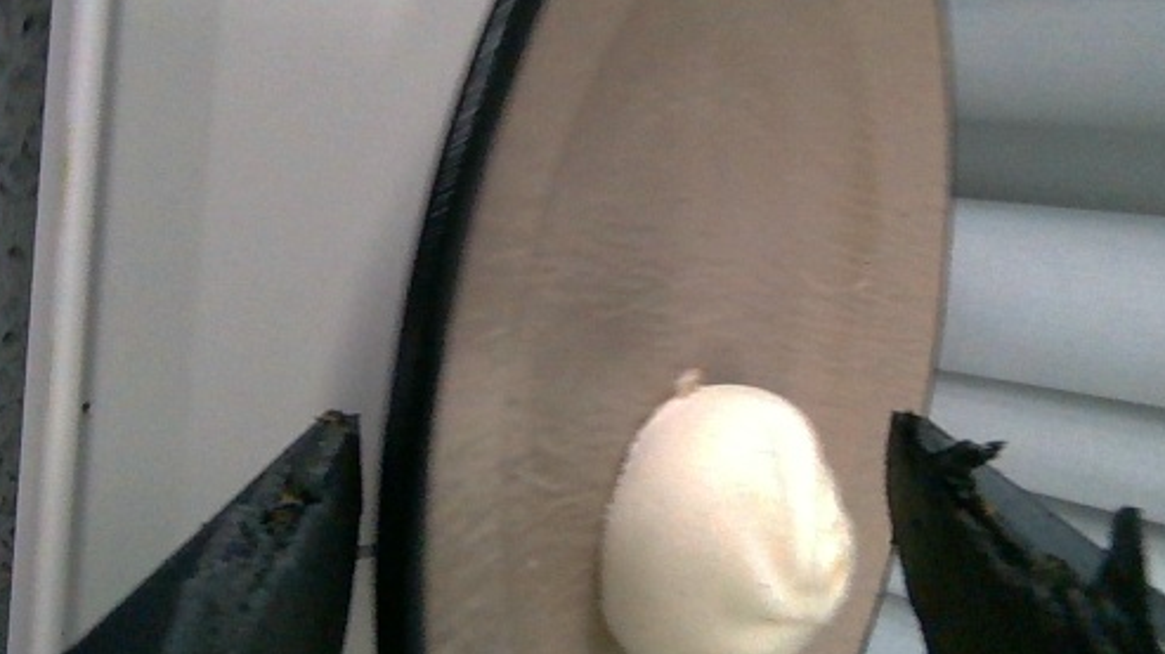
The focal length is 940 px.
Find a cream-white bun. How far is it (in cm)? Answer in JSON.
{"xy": [726, 539], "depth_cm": 16.1}
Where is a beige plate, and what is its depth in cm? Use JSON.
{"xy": [721, 147], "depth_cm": 19.3}
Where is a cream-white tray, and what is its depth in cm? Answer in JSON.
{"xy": [228, 123], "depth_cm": 12.4}
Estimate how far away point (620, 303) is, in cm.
16.6
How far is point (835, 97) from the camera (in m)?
0.226
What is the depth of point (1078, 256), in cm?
32.1
